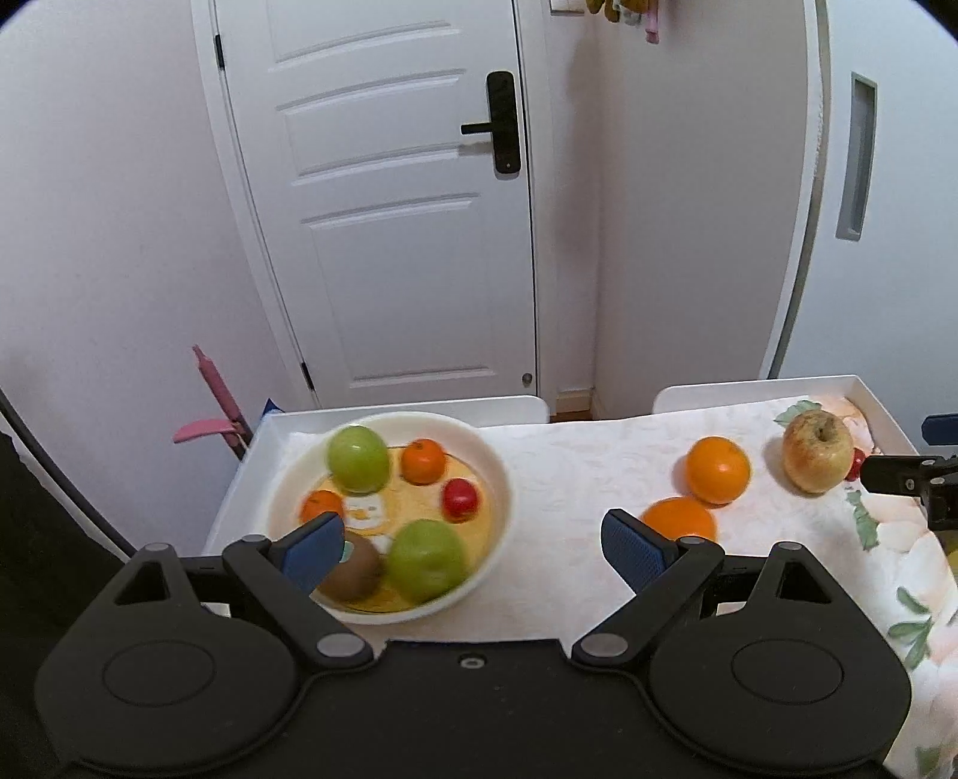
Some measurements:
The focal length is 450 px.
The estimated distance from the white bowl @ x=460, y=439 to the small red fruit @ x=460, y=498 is 68 mm.
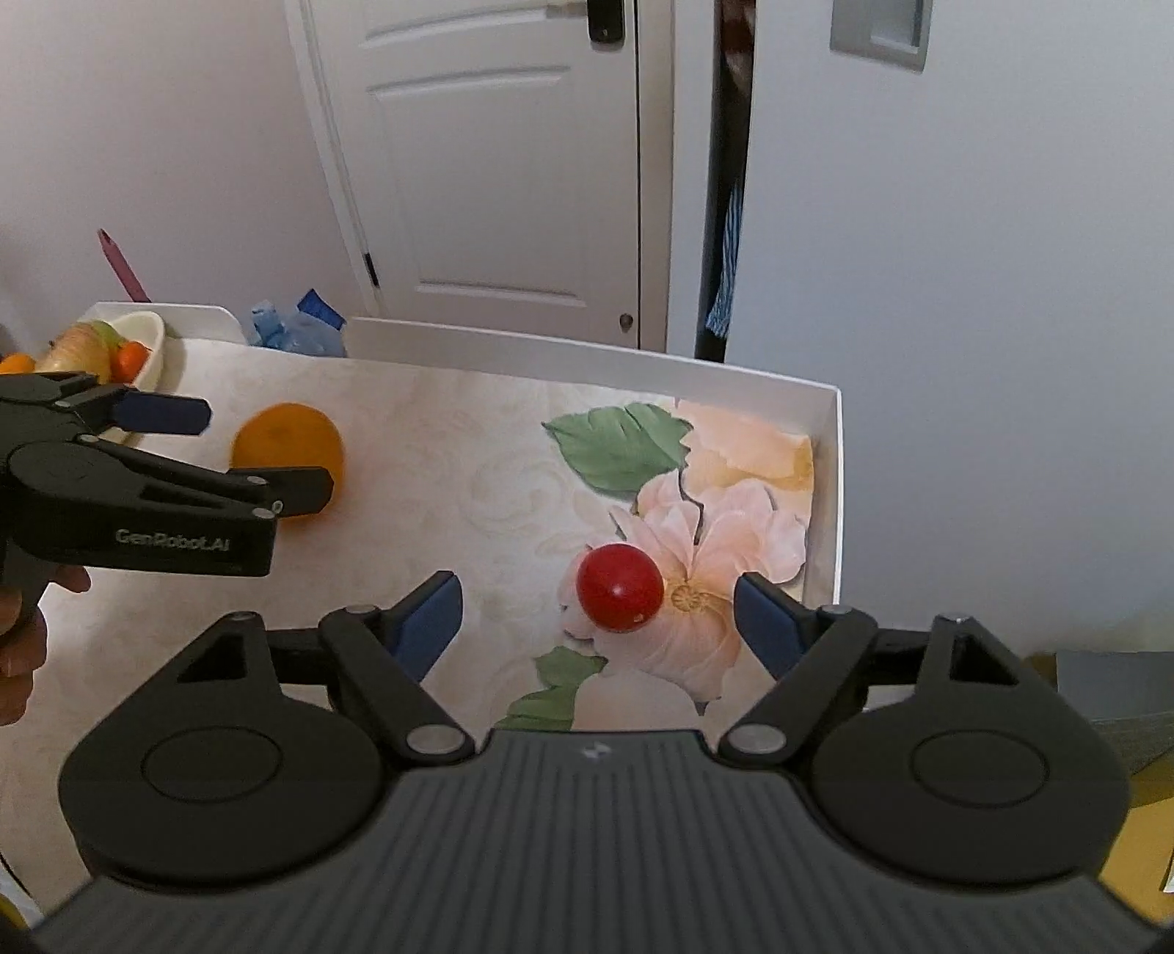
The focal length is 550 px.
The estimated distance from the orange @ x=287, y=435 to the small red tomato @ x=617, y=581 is 159 mm.
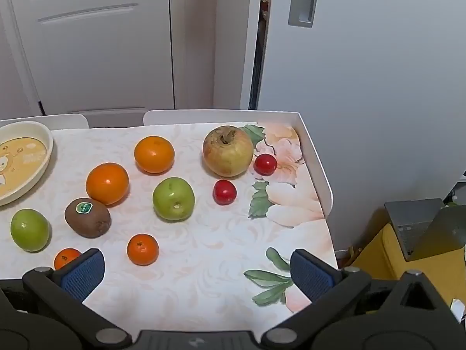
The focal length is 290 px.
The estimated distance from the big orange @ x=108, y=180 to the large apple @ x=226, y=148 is 164 mm.
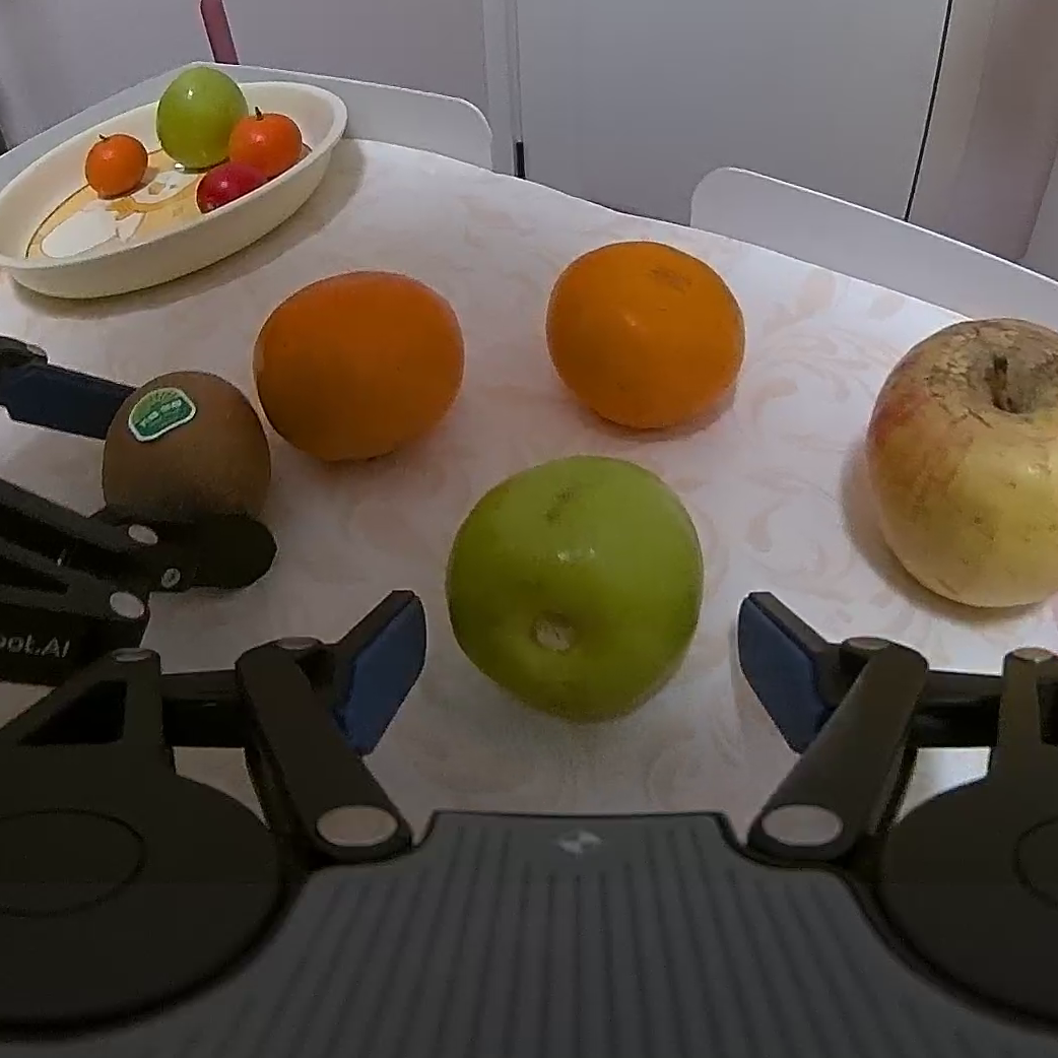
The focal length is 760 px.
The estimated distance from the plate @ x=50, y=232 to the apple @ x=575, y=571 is 367 mm.
